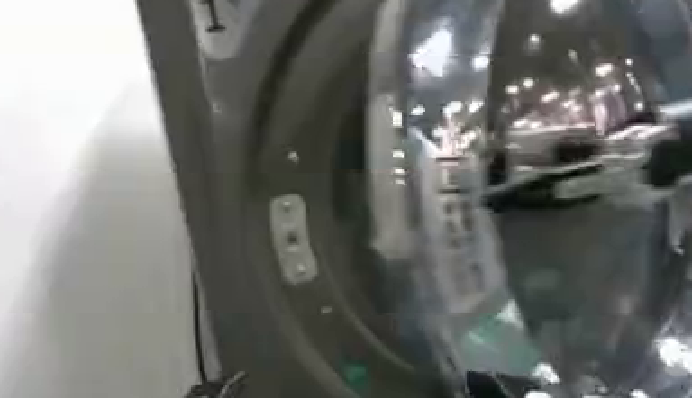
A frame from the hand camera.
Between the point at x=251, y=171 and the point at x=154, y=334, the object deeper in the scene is the point at x=154, y=334.
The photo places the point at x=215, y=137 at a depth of 0.564 meters.
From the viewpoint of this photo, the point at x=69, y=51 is 1.269 meters away.
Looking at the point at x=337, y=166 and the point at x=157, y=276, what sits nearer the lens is the point at x=337, y=166.
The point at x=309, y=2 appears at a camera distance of 0.584 meters.
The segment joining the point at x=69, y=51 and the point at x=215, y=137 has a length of 0.880 meters.
